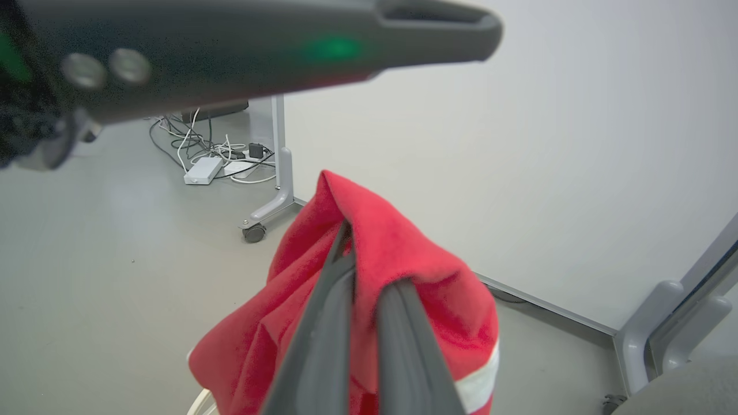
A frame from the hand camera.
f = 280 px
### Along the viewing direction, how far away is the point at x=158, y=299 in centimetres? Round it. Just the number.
65

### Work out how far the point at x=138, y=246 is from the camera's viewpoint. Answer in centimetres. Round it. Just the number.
80

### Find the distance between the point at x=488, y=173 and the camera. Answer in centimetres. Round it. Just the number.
60

